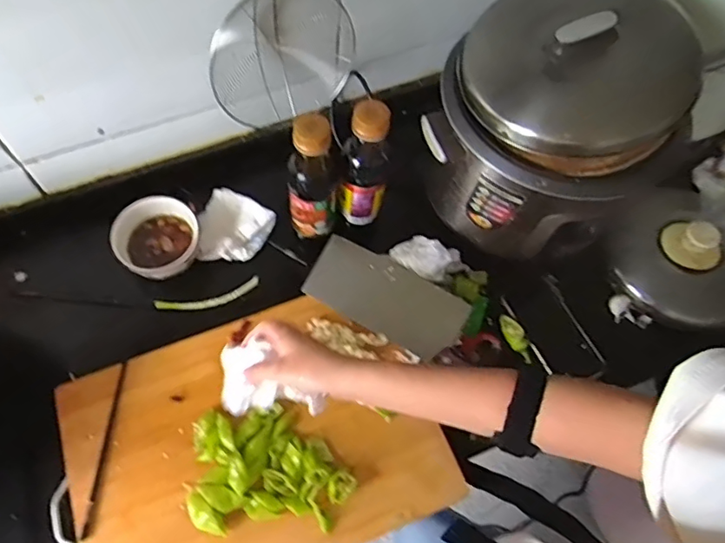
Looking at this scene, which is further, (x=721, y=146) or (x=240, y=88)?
(x=721, y=146)

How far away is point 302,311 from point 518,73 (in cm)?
39.6

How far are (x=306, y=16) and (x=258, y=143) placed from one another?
229 mm

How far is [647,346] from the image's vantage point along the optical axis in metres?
0.810

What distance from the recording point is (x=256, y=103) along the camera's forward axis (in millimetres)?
710

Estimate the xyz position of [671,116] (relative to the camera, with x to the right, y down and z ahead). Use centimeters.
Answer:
(35.1, -17.9, 64.3)

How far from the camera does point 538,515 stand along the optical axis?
1.974 feet

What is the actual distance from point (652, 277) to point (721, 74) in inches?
12.31

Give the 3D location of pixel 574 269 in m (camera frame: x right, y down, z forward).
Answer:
(0.306, -0.005, 0.824)

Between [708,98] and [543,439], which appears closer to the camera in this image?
[543,439]

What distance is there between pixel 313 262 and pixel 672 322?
0.505 meters

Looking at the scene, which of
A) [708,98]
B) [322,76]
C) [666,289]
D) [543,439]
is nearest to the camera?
[543,439]

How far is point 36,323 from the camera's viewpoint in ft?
2.765

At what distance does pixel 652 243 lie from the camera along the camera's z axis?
2.830 feet

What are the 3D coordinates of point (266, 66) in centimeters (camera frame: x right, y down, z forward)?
(-12.9, -27.4, 70.0)

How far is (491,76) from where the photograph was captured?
25.44 inches

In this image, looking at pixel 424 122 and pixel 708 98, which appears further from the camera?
pixel 708 98

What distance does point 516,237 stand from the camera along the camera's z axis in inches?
28.28

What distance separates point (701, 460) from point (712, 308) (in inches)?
26.36

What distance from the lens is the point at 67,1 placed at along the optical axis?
533 millimetres

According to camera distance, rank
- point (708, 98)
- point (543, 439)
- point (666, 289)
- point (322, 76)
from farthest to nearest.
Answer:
point (666, 289), point (708, 98), point (322, 76), point (543, 439)

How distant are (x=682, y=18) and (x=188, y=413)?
73.5cm

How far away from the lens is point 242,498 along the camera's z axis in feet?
2.044
